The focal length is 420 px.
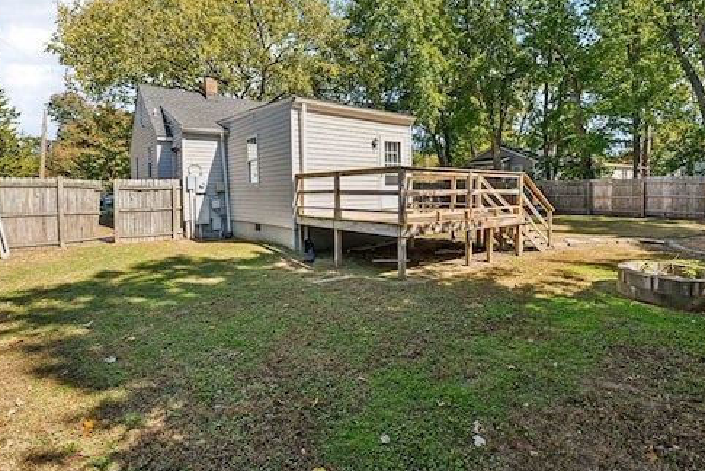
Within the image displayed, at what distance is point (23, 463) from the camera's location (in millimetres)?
3064

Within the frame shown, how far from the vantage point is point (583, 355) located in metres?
4.02

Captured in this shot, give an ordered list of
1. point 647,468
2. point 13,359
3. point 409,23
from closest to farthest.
point 647,468, point 13,359, point 409,23

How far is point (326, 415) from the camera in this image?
3.35 m

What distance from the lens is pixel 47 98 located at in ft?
104

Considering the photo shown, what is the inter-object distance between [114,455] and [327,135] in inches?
345

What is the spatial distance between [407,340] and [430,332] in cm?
38

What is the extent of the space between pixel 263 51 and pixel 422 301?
2218 cm

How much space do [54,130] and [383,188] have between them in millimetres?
39514

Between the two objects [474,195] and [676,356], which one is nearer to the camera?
[676,356]

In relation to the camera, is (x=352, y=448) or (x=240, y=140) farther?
(x=240, y=140)

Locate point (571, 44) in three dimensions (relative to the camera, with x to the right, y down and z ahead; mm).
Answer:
(11298, -9830, 19922)

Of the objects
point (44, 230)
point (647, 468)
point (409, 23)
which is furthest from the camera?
point (409, 23)

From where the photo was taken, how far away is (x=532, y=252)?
9739 millimetres

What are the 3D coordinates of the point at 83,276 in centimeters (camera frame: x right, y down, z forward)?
(-508, 75, 873)

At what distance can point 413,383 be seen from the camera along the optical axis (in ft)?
12.2

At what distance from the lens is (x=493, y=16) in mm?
20592

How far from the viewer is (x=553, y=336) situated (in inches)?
179

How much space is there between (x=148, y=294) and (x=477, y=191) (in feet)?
20.2

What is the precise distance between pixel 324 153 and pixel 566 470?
9199 mm

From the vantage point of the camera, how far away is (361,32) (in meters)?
25.2

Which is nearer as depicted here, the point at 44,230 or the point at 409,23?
the point at 44,230

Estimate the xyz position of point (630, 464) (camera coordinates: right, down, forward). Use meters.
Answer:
(1.73, 1.42, 2.53)
